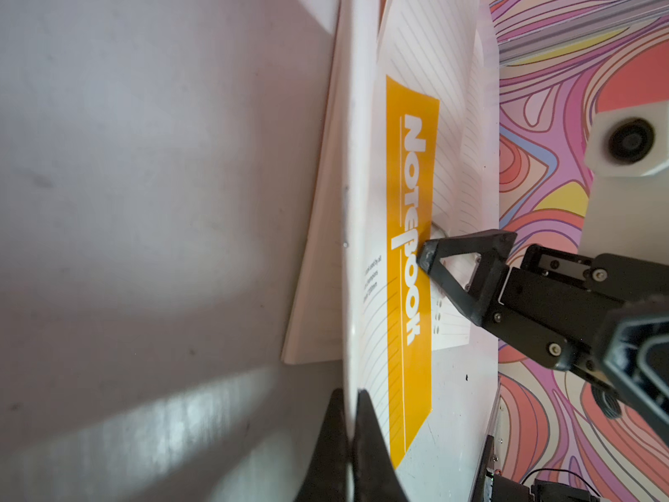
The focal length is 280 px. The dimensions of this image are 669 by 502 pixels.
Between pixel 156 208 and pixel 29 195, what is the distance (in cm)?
1.9

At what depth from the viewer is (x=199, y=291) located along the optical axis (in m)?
0.07

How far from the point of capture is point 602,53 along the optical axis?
0.54 metres

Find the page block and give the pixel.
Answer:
[317, 304]

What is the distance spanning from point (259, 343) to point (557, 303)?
0.18m

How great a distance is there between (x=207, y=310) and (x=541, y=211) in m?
0.75

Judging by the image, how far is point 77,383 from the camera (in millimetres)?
56

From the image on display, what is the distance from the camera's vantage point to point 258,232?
0.09 meters

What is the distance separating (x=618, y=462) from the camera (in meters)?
0.56

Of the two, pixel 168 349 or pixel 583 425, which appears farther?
pixel 583 425

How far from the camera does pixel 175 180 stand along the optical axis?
6.6 centimetres

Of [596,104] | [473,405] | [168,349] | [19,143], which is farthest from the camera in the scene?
[596,104]

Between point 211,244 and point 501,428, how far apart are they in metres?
0.87

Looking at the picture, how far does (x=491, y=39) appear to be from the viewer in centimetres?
47.8

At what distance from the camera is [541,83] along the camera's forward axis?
60.5cm

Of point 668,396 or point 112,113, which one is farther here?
point 668,396

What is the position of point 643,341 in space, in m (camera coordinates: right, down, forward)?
(0.099, 0.027, 0.085)

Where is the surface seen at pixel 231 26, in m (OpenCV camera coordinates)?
(-0.027, -0.056, 0.075)
